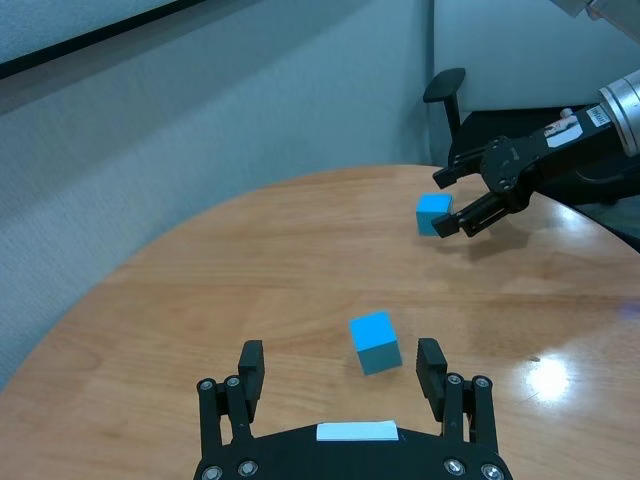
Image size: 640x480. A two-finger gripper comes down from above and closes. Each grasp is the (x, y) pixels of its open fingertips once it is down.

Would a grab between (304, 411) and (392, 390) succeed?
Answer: No

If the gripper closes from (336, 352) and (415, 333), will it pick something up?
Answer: Yes

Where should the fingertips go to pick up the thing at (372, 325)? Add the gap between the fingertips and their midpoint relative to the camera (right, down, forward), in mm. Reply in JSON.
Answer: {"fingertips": [[344, 358], [410, 340]], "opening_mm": 52, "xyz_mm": [47, 80, 299]}

